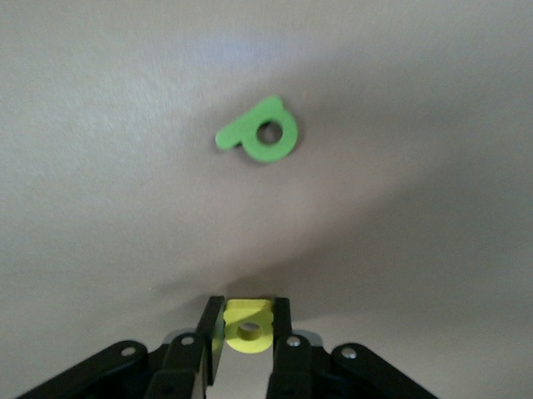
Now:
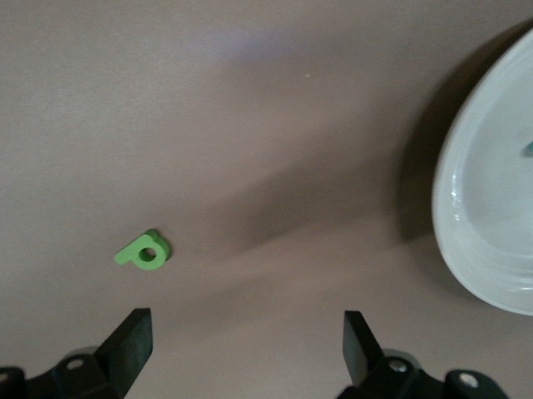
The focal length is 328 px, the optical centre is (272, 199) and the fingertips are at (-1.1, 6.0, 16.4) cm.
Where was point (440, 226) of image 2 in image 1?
out of view
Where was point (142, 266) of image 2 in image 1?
[257, 155]
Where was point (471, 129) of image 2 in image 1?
out of view
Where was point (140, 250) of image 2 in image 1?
[259, 124]
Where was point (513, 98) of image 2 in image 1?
out of view
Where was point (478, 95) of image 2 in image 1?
out of view
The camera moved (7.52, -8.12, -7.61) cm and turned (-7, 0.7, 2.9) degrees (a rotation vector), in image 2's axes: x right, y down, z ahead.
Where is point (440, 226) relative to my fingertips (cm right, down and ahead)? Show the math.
In image 1: out of view, so can't triangulate
Depth ≈ 19.0 cm
Right of the camera ≈ 9.9 cm
Down from the camera ≈ 1.6 cm
From the fingertips = (right, down, depth) - fingertips = (9.9, 1.6, 19.0) - (-1.1, 6.0, 16.4) = (11.0, -4.4, 2.6) cm
Would closing now pinch that exact spot? no
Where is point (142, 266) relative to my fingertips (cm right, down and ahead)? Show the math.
In image 1: (257, 155)
Lens distortion: small
With the camera's turn undone = (257, 155) rotated by (7, -0.7, -2.9) degrees = (249, 114)
Parallax in y = 114 - 266 = -152 px
Pixels from centre = 114 - 199 = -85 px
Depth = (focal length * move down - pixels from centre * move ahead) / parallax = (328 * (-8.12) - (-85) * (-7.61)) / (-152) = (-2663.36 - 646.85) / (-152) = -3310.21 / (-152) = 21.8 cm
Right of the camera = (x - centre x) * depth / focal length = (142 - 272) * 21.8 / 328 = -8.6 cm
Down from the camera = (y - centre y) * depth / focal length = (266 - 199) * 21.8 / 328 = 4.5 cm
From the fingertips = (right, down, depth) - fingertips = (-8.6, 4.5, 21.8) - (-1.1, 6.0, 16.4) = (-7.5, -1.5, 5.4) cm
Would closing now pinch that exact spot? no
